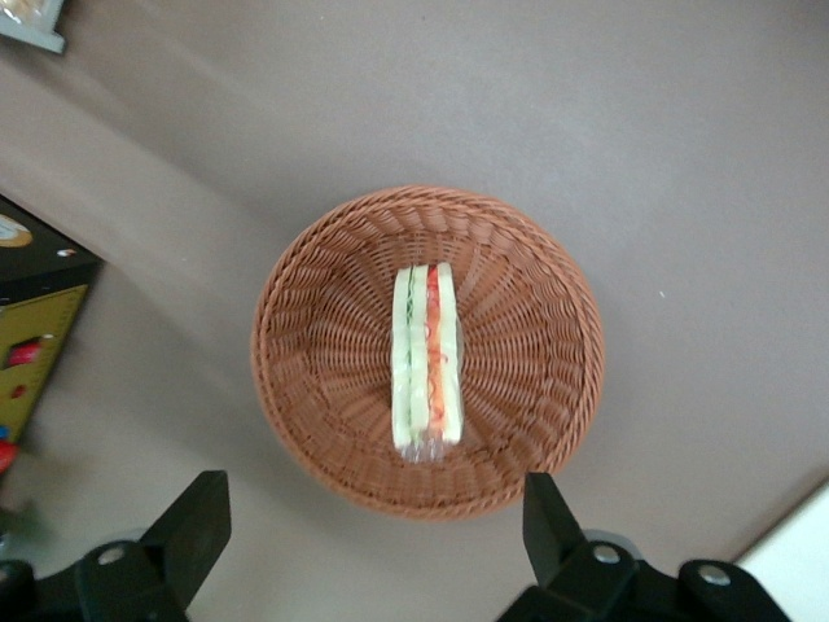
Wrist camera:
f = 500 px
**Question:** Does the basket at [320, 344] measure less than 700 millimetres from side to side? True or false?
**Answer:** true

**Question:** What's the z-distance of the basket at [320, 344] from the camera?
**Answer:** 0.468 metres

